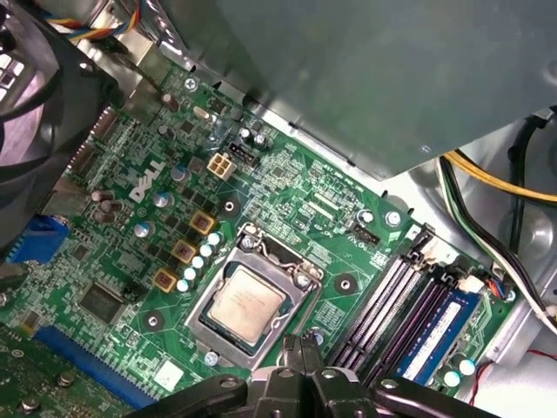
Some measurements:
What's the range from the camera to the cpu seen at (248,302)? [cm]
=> 18.1 centimeters
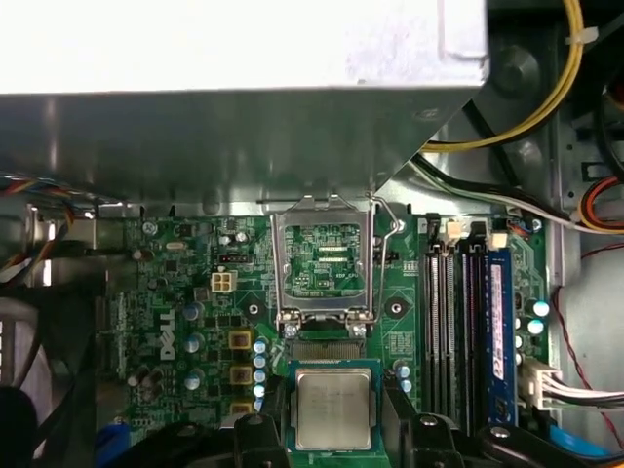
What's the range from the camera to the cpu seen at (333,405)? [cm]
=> 14.9 centimeters
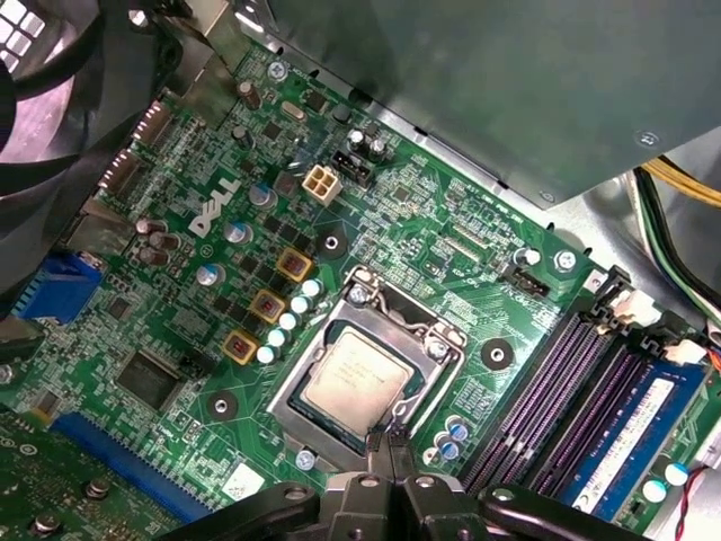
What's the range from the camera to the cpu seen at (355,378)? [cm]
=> 16.3 centimeters
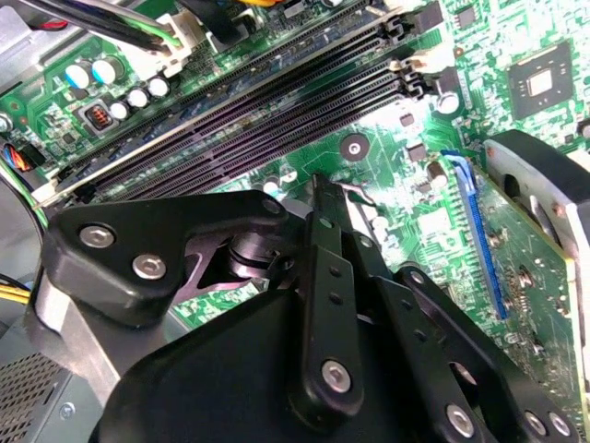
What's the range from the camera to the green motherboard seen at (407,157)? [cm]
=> 15.2 centimeters
